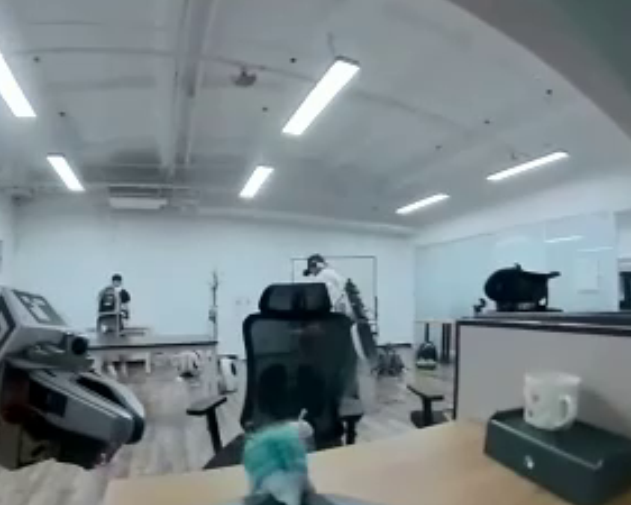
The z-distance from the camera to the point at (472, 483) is 0.426 m.
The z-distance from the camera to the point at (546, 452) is 0.399 m.
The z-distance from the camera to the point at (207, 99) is 3.778 m.
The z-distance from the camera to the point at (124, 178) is 4.917 m.
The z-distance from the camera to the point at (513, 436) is 0.472 m.
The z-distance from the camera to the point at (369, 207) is 6.137 m.
